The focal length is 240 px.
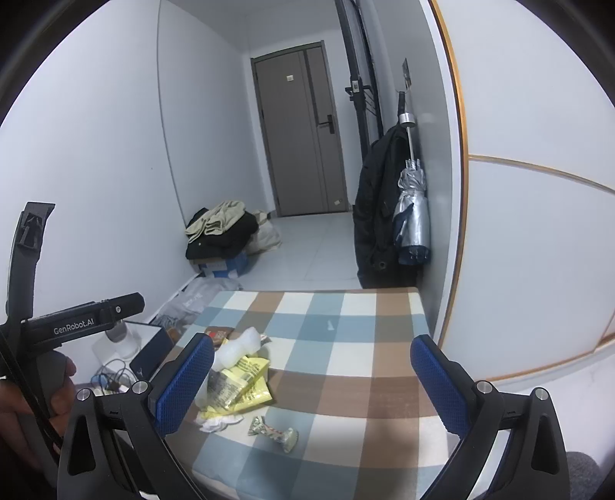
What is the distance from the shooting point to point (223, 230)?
126.8 cm

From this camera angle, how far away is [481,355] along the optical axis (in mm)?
444

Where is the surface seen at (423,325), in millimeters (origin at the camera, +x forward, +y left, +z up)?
(344, -175, -94)

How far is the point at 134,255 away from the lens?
0.976m

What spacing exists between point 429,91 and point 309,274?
1222mm

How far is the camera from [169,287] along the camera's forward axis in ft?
4.024

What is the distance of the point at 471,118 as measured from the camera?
239 millimetres

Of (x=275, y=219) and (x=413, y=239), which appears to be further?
(x=275, y=219)

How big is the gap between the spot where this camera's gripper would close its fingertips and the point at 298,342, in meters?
0.253

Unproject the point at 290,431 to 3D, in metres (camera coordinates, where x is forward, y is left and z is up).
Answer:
(0.215, 0.027, -0.181)

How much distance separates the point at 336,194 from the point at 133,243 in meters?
2.060

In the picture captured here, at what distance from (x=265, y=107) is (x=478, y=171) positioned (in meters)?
2.601

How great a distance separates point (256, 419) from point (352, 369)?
0.146 metres

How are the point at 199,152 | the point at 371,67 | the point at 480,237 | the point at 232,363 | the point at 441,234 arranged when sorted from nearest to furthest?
the point at 232,363, the point at 480,237, the point at 441,234, the point at 371,67, the point at 199,152

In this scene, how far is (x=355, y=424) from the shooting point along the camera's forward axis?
22.7 centimetres

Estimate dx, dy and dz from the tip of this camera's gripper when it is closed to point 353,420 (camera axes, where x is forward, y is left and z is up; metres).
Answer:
(0.103, -0.044, -0.143)

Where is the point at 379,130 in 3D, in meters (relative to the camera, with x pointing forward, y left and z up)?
(1.211, -0.394, 0.812)

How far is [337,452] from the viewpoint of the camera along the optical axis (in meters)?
0.199

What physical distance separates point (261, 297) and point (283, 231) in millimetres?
1804

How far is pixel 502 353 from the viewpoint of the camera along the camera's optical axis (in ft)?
1.406

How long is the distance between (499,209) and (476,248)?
0.265 ft

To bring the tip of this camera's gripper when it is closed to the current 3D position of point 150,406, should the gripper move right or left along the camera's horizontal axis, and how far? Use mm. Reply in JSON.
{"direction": "left", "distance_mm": 57}

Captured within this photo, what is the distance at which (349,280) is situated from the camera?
1312mm

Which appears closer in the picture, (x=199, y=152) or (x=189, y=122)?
(x=189, y=122)

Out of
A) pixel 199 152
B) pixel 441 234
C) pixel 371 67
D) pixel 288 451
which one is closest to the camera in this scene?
pixel 288 451

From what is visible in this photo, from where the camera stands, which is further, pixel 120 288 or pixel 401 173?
pixel 120 288

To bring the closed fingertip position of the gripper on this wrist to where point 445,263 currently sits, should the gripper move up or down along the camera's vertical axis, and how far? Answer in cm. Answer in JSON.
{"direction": "up", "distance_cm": 4.2}
